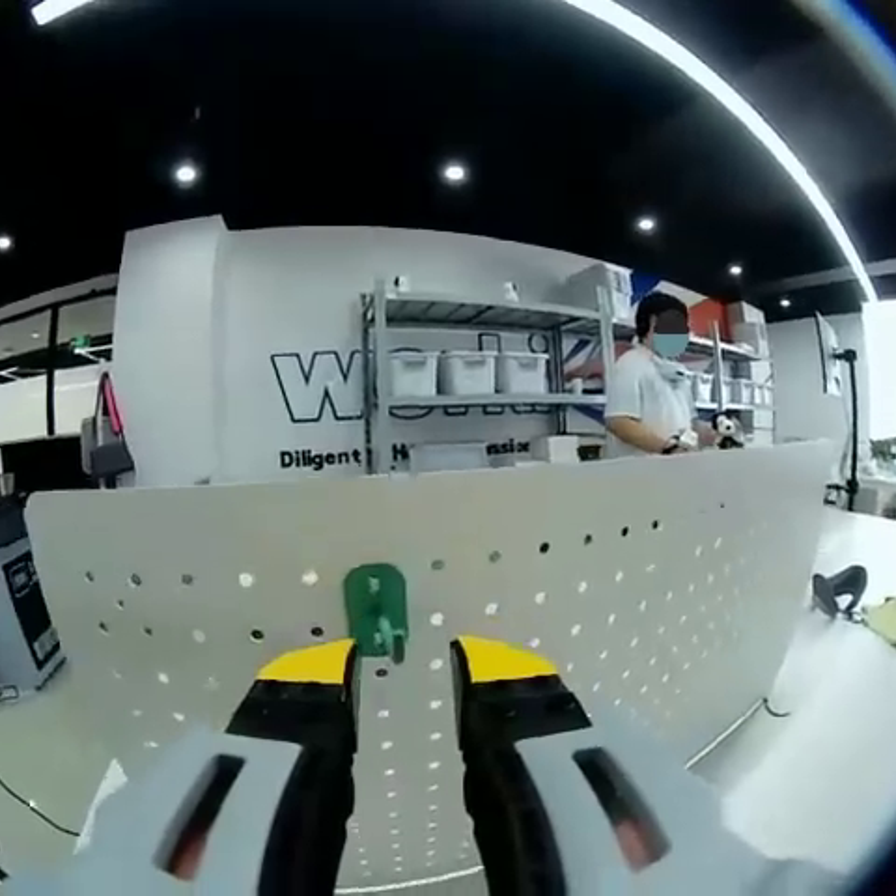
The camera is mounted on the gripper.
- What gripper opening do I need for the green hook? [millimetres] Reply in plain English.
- That'd be about 25 mm.
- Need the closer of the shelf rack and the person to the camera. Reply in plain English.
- the person
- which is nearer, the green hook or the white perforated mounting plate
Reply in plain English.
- The green hook sits closer.
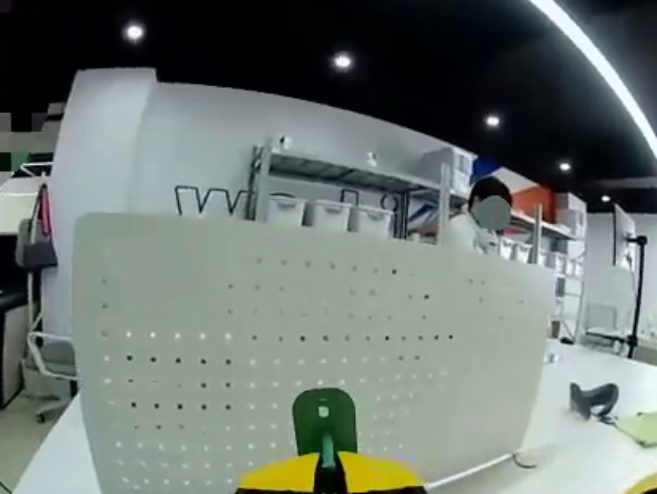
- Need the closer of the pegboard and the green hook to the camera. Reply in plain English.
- the green hook
